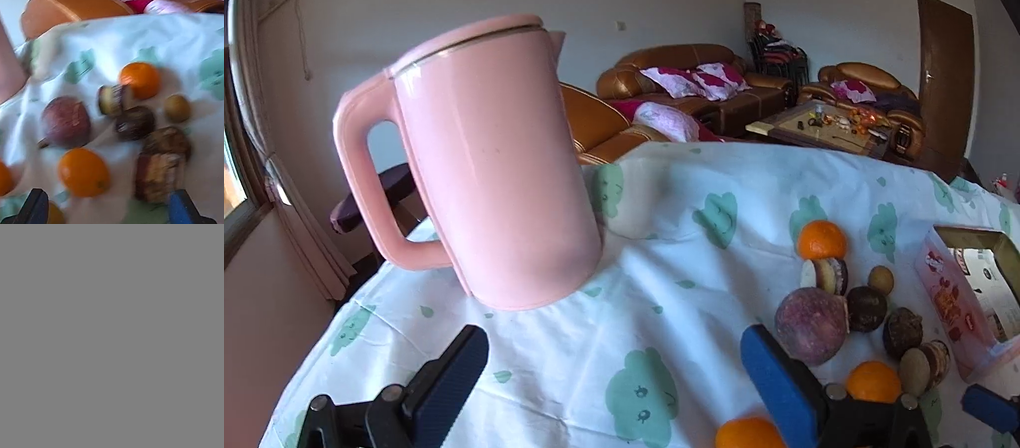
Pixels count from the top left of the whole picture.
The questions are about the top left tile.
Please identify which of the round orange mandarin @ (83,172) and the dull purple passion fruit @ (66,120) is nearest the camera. The round orange mandarin is closer.
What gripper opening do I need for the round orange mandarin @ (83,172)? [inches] My estimate is 1.6 in.
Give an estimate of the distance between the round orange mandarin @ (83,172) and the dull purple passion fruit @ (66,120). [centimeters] approx 5.5 cm
